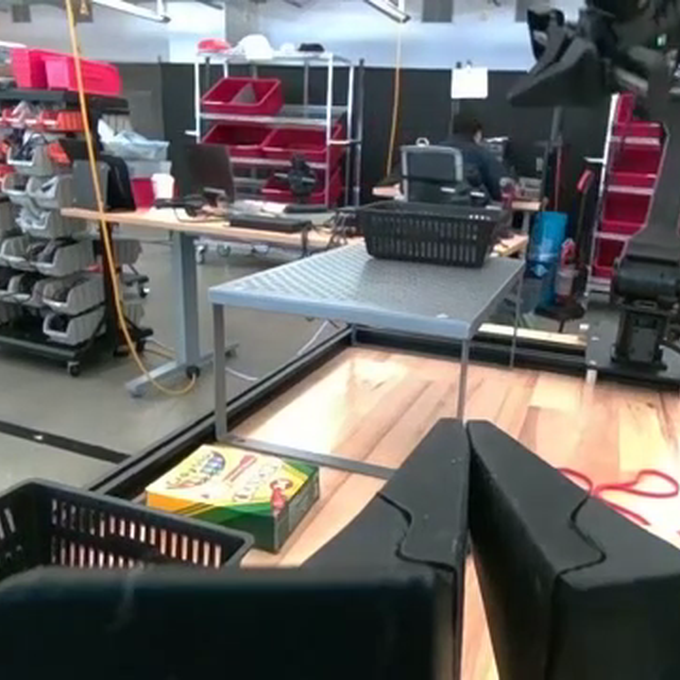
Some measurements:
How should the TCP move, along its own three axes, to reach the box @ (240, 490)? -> left: 12.5 centimetres; down: 17.6 centimetres; forward: 25.6 centimetres
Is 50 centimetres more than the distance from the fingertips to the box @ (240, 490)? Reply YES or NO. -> YES
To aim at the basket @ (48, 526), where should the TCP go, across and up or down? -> left: 22.2 centimetres; down: 16.4 centimetres
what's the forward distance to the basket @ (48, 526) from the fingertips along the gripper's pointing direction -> 19.9 centimetres
